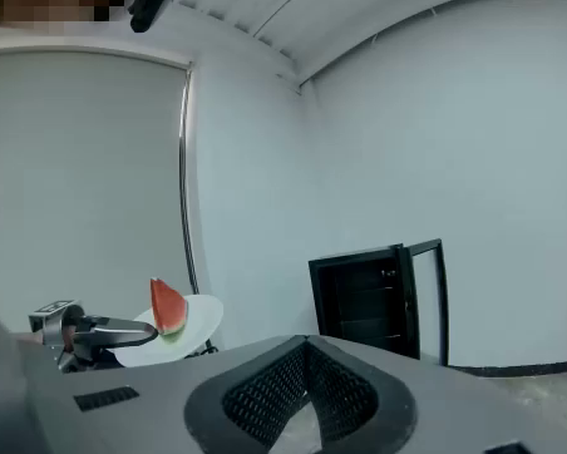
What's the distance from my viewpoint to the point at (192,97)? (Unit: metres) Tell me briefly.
The camera is separated from the point at (192,97) by 1.04 m.
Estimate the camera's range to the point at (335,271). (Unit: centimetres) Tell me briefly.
The point at (335,271) has a depth from the camera of 81 cm.
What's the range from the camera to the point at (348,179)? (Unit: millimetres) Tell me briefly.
The point at (348,179) appears at a camera distance of 1410 mm.
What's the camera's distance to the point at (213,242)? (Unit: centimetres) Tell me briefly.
Along the camera's viewing axis, the point at (213,242) is 91 cm out.
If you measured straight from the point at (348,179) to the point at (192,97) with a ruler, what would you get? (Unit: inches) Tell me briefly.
The distance separating the point at (348,179) and the point at (192,97) is roughly 48 in.
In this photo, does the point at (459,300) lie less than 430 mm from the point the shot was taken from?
No
